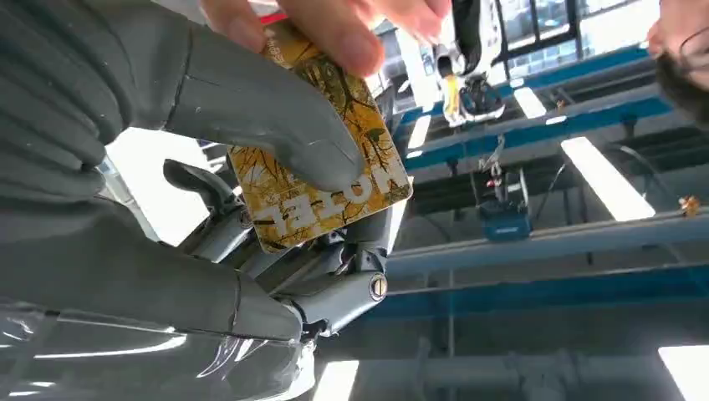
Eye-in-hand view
Is the surface at (453, 32) or is the surface at (477, 111) the farther one from the camera? Tell me briefly.
Answer:
the surface at (477, 111)
Does the surface at (446, 77) lie beyond 3 ft of the camera? (yes/no)
Answer:
Yes.
What's the spatial distance between the surface at (453, 32) and the surface at (446, 77)? Tell me briefly.
Answer:
It comes to 0.6 ft.
